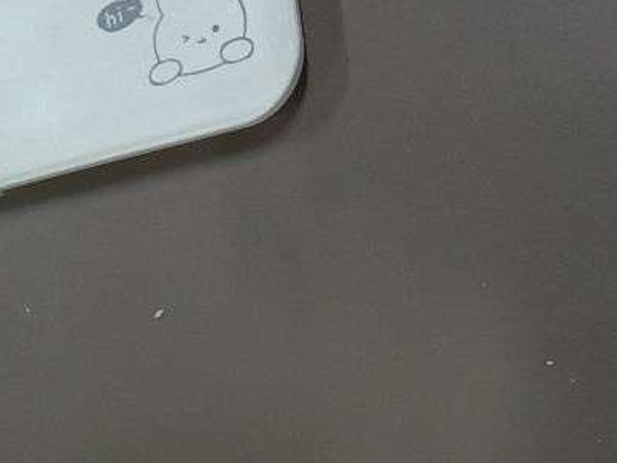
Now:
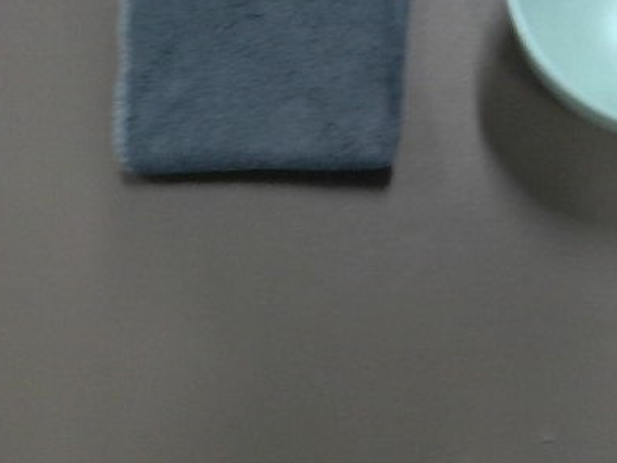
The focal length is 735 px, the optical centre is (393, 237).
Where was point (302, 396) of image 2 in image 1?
out of view
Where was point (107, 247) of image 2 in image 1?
[461, 23]
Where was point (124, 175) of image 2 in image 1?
out of view
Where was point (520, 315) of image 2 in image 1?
out of view
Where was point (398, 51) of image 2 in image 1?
out of view
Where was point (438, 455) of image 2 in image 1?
out of view
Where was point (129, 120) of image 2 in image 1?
out of view
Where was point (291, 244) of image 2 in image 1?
out of view
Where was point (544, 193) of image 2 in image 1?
out of view
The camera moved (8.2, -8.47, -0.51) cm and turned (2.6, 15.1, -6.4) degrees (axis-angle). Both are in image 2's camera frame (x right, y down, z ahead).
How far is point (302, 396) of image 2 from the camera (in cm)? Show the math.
Same point in image 1: out of view, so can't triangulate
Depth by eye ≈ 31.4 cm
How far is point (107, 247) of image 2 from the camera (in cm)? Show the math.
Same point in image 1: (461, 23)
Lens distortion: small
Without the rotation = (461, 23) rotated by (-2.6, -15.1, 6.4) degrees = (288, 56)
Disparity in y = 56 − 247 = -191 px
Pixels from centre = 56 − 237 = -181 px
Depth = (focal length × move down − pixels from centre × move ahead) ÷ disparity = (735 × (-8.47) − (-181) × (-0.51)) ÷ (-191) = (-6225.45 − 92.31) ÷ (-191) = -6317.76 ÷ (-191) = 33.1 cm
